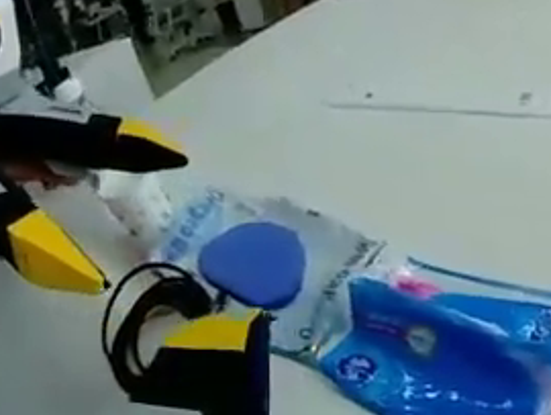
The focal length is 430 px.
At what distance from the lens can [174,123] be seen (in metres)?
0.71

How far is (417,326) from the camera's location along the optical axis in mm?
231

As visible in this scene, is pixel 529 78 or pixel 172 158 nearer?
pixel 172 158

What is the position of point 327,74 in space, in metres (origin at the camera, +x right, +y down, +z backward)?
(0.075, -0.201, -0.637)

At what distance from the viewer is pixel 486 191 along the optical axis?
0.32 meters

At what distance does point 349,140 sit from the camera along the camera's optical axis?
1.524 ft

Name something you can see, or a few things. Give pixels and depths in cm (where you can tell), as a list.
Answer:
- power strip (447, 99): 45.1 cm
- cable (147, 303)
- tissue pack (458, 350): 21.2 cm

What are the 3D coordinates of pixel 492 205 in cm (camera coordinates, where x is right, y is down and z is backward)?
(16.7, 0.1, -30.5)

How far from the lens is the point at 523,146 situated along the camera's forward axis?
339mm

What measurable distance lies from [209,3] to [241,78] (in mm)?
4586

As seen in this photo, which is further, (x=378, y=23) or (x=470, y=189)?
(x=378, y=23)

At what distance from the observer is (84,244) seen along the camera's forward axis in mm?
518

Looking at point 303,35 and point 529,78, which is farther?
point 303,35

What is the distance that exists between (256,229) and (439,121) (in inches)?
8.80

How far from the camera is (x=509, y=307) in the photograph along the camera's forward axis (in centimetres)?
22.8

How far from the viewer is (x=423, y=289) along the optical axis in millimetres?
271

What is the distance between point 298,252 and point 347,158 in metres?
0.14

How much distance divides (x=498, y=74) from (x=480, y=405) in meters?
0.41
